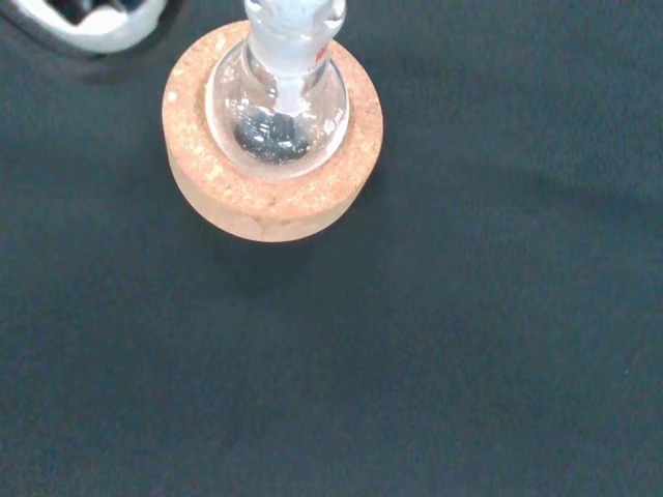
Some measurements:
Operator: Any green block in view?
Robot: no
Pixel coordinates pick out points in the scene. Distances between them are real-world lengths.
Operator: What is the Euclidean distance between pixel <577, 196> and pixel <131, 366>? Tell me briefly.
Robot: Straight-line distance, pixel <577, 196> to pixel <131, 366>: 19.4 cm.
Operator: Find the small round-bottom flask and give the pixel.
Robot: <278, 106>
